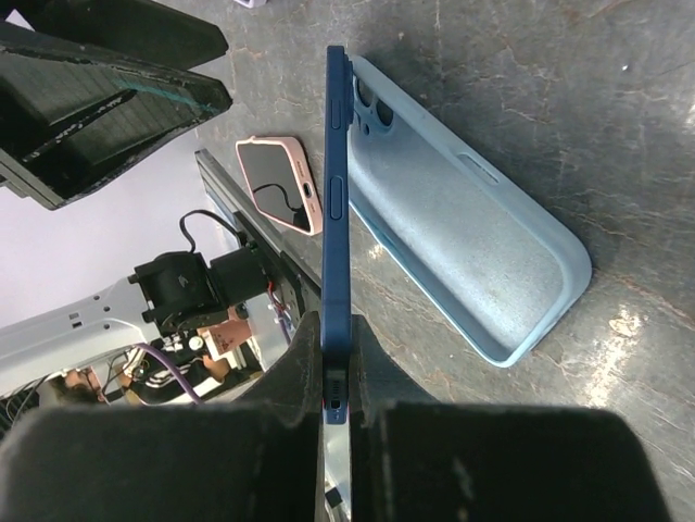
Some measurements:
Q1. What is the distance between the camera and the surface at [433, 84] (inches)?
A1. Somewhere near 6.6 in.

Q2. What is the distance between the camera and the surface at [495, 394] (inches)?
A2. Somewhere near 8.4 in.

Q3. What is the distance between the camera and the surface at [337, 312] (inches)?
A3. Somewhere near 4.2 in.

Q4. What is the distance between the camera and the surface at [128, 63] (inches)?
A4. Somewhere near 6.2 in.

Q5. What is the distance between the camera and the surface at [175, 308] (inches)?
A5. Somewhere near 17.7 in.

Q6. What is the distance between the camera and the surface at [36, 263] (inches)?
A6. Somewhere near 27.2 in.

